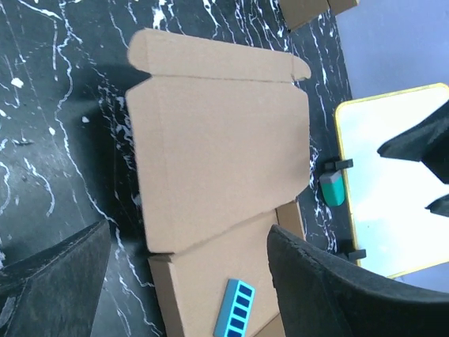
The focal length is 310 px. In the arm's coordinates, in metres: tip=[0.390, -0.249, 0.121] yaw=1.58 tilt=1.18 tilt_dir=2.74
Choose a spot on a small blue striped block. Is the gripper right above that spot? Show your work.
Small blue striped block: pixel (230, 330)
Spot straight below the gripper: (86, 232)
Offset right in the picture ≈ 0.140 m
Offset up in the picture ≈ -0.091 m
Picture right, in the arm's axes = (cos(yaw), sin(yaw)) = (cos(1.58), sin(1.58)) = (-0.009, 1.000)
Picture up, in the arm's axes = (-sin(yaw), cos(yaw)) = (-1.000, -0.009)
Move = offset right · picture right + offset up · picture up = 0.140 · (-0.009, 1.000) + (-0.091) · (-1.000, -0.009) = (0.090, 0.141) m
Target = tip + move = (0.390, -0.249) + (0.090, 0.141) = (0.480, -0.108) m
Distance to move = √(0.090² + 0.141²) = 0.167 m
Lined up (within 0.02 m)? 0.167 ≥ 0.02, so no
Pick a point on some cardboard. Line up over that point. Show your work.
Cardboard: pixel (299, 12)
Spot straight below the gripper: (86, 232)
Offset right in the picture ≈ 0.277 m
Offset up in the picture ≈ 0.307 m
Picture right, in the arm's axes = (cos(yaw), sin(yaw)) = (cos(1.58), sin(1.58)) = (-0.009, 1.000)
Picture up, in the arm's axes = (-sin(yaw), cos(yaw)) = (-1.000, -0.009)
Move = offset right · picture right + offset up · picture up = 0.277 · (-0.009, 1.000) + 0.307 · (-1.000, -0.009) = (-0.309, 0.274) m
Target = tip + move = (0.390, -0.249) + (-0.309, 0.274) = (0.081, 0.025) m
Distance to move = √((-0.309)² + 0.274²) = 0.413 m
Lined up already (within 0.02 m)? 0.413 ≥ 0.02, so no
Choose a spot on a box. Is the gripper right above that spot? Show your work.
Box: pixel (220, 112)
Spot straight below the gripper: (86, 232)
Offset right in the picture ≈ 0.086 m
Offset up in the picture ≈ 0.099 m
Picture right, in the arm's axes = (cos(yaw), sin(yaw)) = (cos(1.58), sin(1.58)) = (-0.009, 1.000)
Picture up, in the arm's axes = (-sin(yaw), cos(yaw)) = (-1.000, -0.009)
Move = offset right · picture right + offset up · picture up = 0.086 · (-0.009, 1.000) + 0.099 · (-1.000, -0.009) = (-0.100, 0.085) m
Target = tip + move = (0.390, -0.249) + (-0.100, 0.085) = (0.290, -0.164) m
Distance to move = √((-0.100)² + 0.085²) = 0.131 m
Lined up (within 0.02 m)? 0.131 ≥ 0.02, so no
